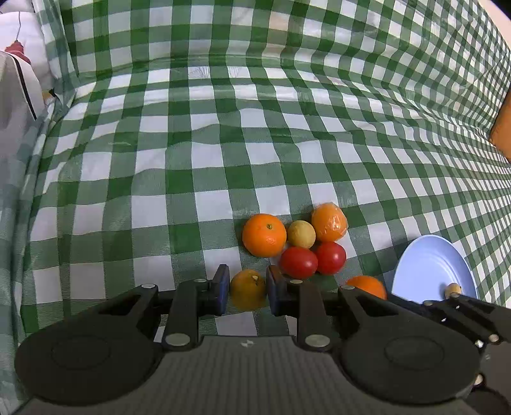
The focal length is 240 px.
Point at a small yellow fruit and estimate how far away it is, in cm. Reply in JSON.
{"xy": [301, 233], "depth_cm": 21.3}
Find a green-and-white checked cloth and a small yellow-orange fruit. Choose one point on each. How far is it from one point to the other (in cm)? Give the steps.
Green-and-white checked cloth: at (223, 144), depth: about 25.5 cm
Small yellow-orange fruit: at (248, 289), depth: about 13.4 cm
Difference in the image plane: about 12.4 cm
Depth difference = 25.5 - 13.4 = 12.1 cm
Distance = sqrt(difference in the image plane^2 + depth difference^2) = sqrt(12.4^2 + 12.1^2) = 17.3 cm
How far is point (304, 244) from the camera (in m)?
0.21
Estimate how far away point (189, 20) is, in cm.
25.6
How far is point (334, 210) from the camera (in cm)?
22.0
